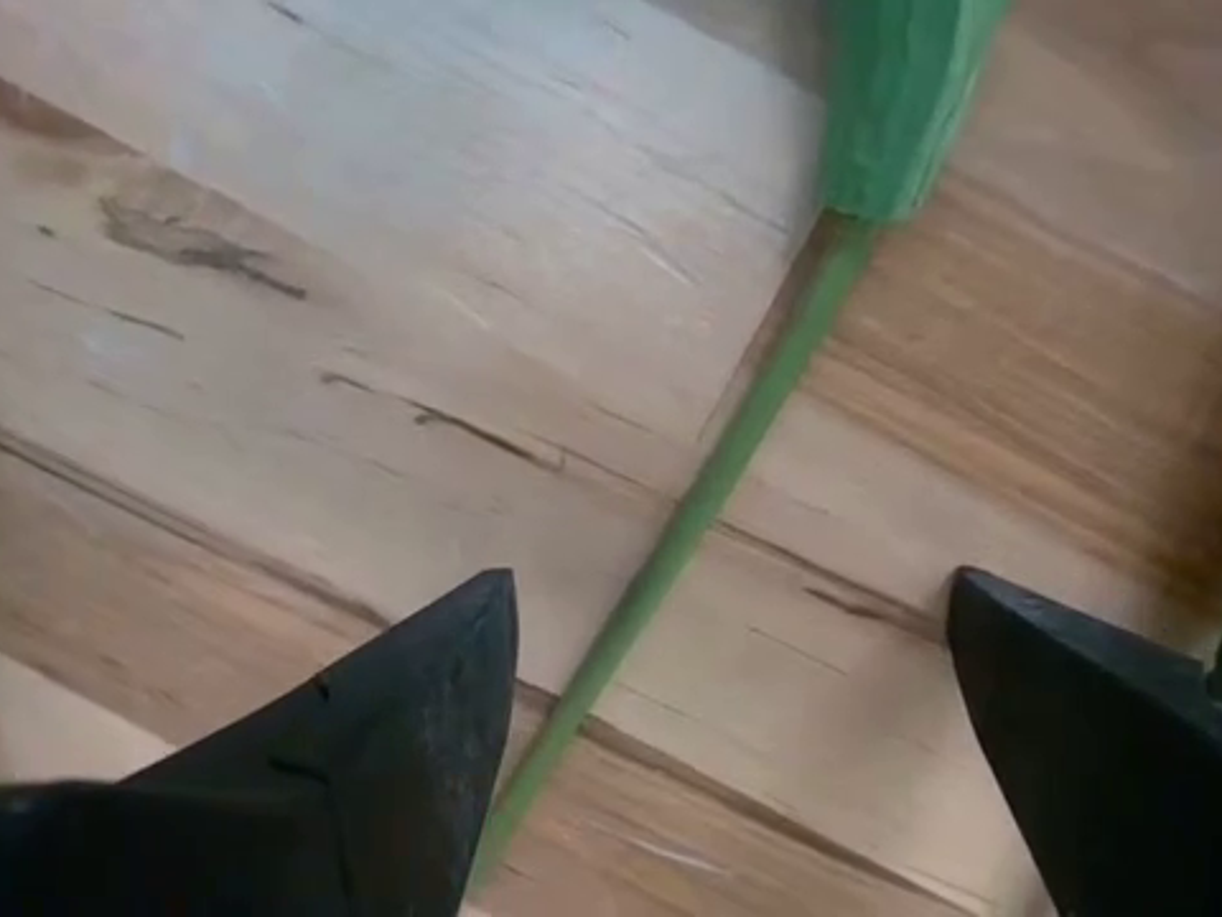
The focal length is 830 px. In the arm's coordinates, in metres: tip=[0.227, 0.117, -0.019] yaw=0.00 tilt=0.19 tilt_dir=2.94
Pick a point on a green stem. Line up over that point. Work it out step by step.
Green stem: at (681, 551)
Where the gripper would land: (751, 590)
Error right in the picture ≈ -0.010 m
Error up in the picture ≈ 0.005 m
Picture right, in the arm's axes = (cos(yaw), sin(yaw)) = (cos(0.00), sin(0.00)) = (1.000, 0.000)
Picture up, in the arm's axes = (-sin(yaw), cos(yaw)) = (0.000, 1.000)
Move = error right × picture right + error up × picture up = -0.010 × (1.000, 0.000) + 0.005 × (0.000, 1.000) = (-0.010, 0.005) m
Target = tip + move = (0.227, 0.117) + (-0.010, 0.005) = (0.217, 0.122) m
Distance to move = √((-0.010)² + 0.005²) = 0.011 m
Lined up before the move (within 0.02 m)? 0.011 < 0.02, so yes
